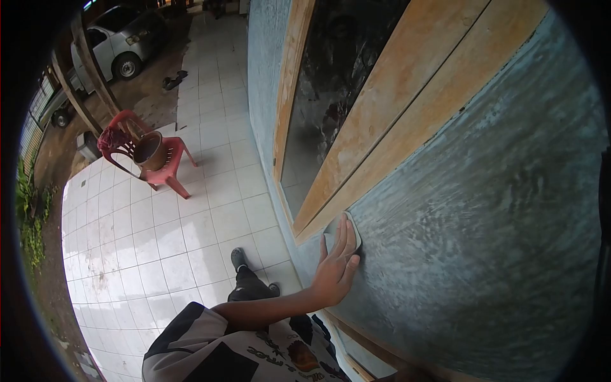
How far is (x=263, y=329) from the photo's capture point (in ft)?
1.091

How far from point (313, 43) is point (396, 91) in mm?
268

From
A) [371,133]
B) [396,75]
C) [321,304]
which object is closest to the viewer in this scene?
[396,75]

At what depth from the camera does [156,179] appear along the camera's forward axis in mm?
1115

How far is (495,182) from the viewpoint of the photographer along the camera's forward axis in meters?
0.108

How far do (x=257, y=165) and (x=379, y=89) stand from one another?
5.465 ft

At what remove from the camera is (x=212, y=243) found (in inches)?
56.12

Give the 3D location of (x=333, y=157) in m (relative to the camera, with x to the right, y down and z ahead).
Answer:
(0.035, -0.075, 0.383)

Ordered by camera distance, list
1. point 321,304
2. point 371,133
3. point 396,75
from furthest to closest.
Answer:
point 321,304 > point 371,133 > point 396,75

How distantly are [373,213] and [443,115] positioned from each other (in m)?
0.192

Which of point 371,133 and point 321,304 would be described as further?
point 321,304

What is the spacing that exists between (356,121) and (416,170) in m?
0.125

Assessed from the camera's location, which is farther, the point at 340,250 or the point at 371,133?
the point at 340,250

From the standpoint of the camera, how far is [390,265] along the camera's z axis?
0.936ft

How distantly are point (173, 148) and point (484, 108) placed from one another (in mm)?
1614

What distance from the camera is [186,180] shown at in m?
1.528

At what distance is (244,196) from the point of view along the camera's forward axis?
5.337ft

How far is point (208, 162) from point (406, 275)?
6.101 ft

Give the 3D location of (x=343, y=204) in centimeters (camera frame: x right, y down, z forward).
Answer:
(5.6, 1.8, 40.0)

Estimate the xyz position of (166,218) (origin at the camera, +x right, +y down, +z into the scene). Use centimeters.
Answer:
(-136.0, 20.6, 138.5)

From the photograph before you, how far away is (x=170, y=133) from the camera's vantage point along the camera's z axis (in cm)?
152.8

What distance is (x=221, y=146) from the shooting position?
1727mm
